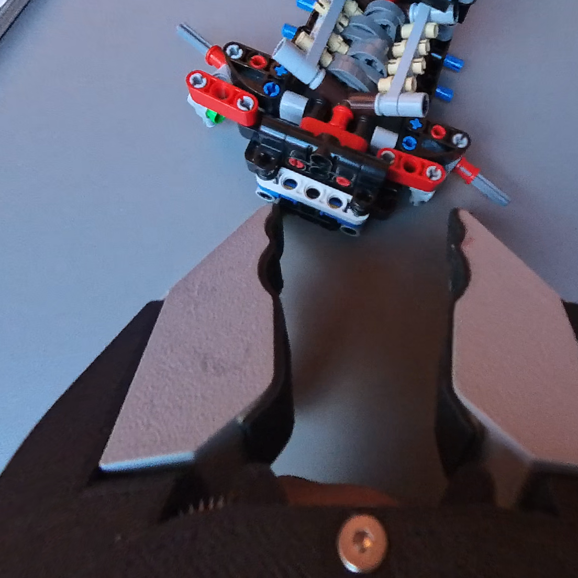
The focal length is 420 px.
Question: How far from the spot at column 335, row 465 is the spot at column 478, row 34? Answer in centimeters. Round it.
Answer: 19 cm

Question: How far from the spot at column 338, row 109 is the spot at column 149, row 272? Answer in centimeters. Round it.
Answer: 8 cm

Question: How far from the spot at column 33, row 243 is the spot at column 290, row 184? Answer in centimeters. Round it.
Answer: 9 cm

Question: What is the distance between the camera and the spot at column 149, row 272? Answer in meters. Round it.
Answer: 0.15 m from the camera.

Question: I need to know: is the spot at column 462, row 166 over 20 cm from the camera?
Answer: no

